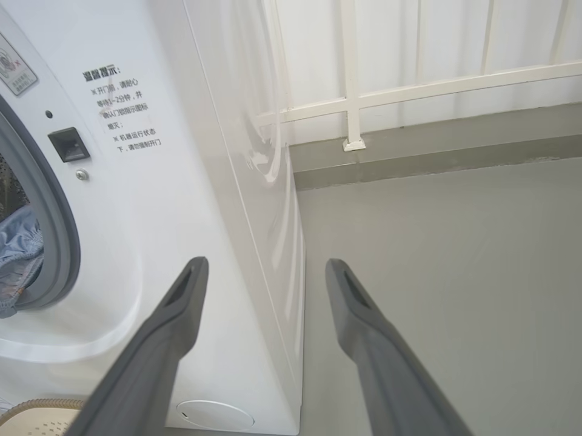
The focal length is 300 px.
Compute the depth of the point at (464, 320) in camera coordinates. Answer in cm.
Approx. 50.2 cm.

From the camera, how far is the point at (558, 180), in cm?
Approx. 78.7 cm.

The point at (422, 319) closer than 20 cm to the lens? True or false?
False.

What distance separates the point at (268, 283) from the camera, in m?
Approx. 0.299 m.

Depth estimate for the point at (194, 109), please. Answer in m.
Approx. 0.165 m.

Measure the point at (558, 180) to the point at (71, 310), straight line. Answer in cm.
Approx. 104.1 cm.

